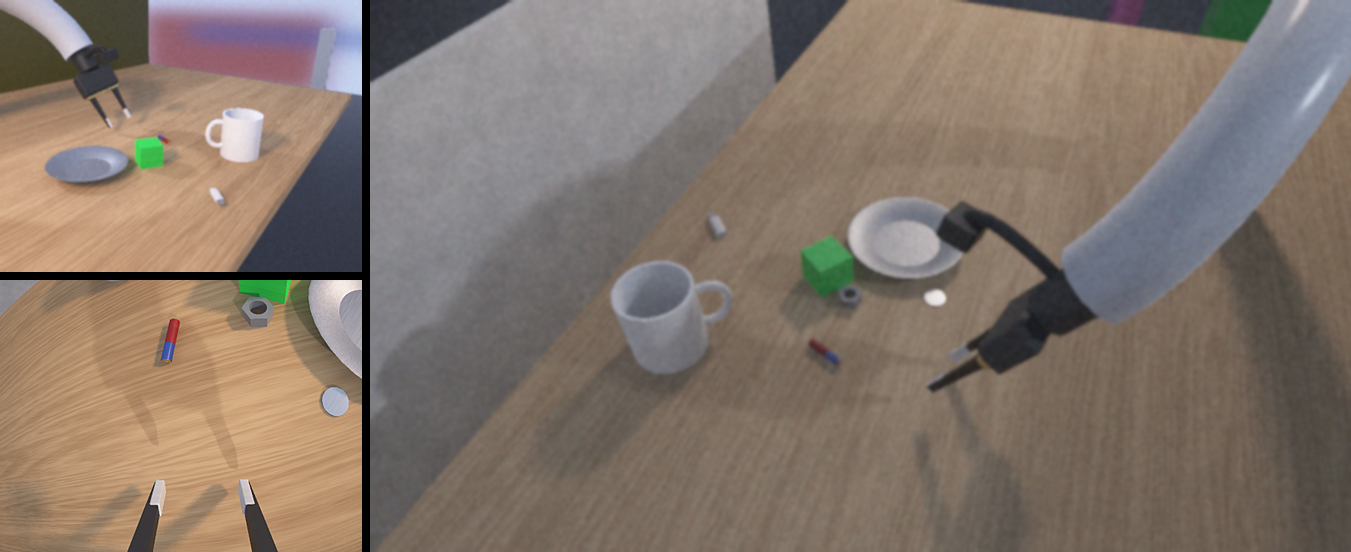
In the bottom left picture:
what is distance of the battery at <170, 341> to the camera
(in inches) Return JSON. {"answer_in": 7.9}
Report the point-to-point distance between the point at <318, 345> and the nut at <258, 305>. (in inches) Return JSON. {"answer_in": 2.6}
what is distance of the nut at <258, 305> to the camera
(in inches) Return JSON. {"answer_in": 7.2}
